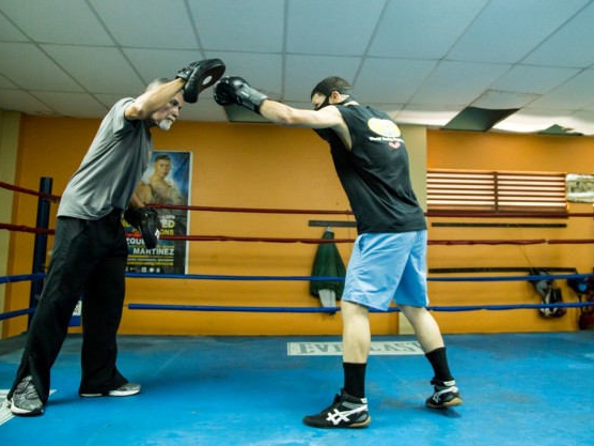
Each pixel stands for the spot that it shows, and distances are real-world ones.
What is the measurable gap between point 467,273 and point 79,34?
12.7 feet

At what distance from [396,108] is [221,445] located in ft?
10.5

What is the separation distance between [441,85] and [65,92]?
312 cm

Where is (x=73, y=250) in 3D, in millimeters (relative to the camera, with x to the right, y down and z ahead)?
(-835, 104, 1411)

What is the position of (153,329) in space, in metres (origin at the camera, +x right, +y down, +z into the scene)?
(-1.36, 1.01, 3.61)

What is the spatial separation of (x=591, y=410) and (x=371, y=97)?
8.68ft

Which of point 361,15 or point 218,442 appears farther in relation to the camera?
point 361,15

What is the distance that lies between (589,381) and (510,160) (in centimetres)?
293

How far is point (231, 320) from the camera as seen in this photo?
12.0 ft

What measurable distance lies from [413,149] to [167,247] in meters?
2.64

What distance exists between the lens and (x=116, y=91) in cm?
320

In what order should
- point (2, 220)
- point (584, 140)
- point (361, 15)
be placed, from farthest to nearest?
point (584, 140) > point (2, 220) > point (361, 15)

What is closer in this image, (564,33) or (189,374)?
(189,374)

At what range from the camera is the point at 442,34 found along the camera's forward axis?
2440mm

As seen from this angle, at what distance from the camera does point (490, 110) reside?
3.76 metres

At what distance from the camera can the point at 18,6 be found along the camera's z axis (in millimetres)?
2163

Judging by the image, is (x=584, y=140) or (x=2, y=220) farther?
(x=584, y=140)

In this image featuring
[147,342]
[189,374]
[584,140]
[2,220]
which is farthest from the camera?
[584,140]

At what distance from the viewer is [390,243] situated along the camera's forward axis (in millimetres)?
1371

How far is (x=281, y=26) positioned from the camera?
235 cm

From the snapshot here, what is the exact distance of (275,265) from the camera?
3778mm

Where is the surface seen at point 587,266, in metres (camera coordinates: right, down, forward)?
(3.06, 0.46, 4.16)

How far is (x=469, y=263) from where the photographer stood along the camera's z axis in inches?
157
